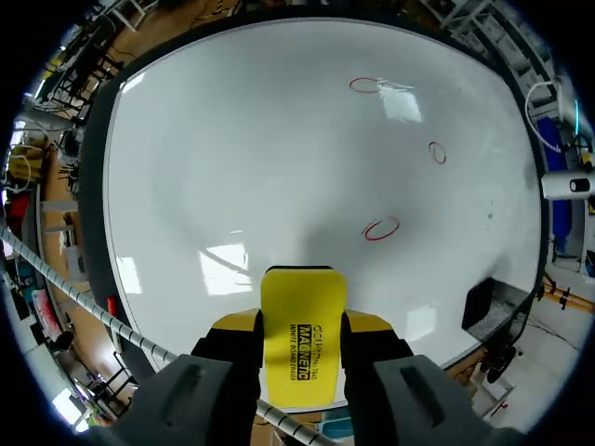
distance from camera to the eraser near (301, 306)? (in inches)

3.7in

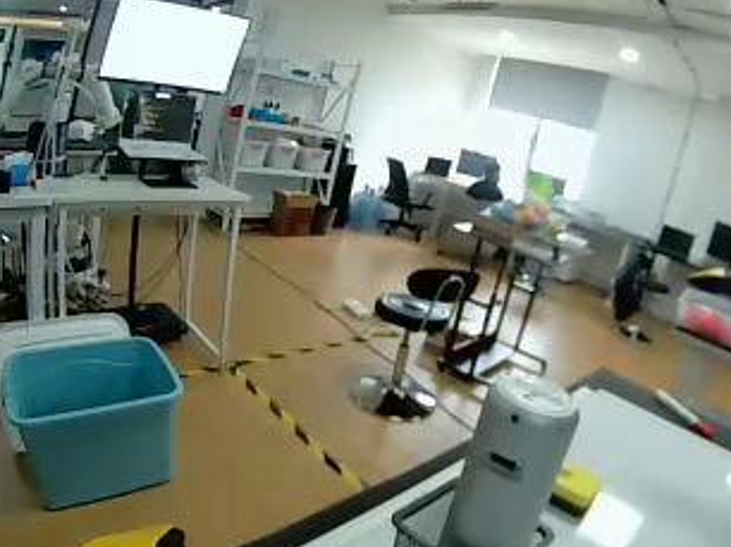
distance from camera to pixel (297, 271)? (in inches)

144.0in

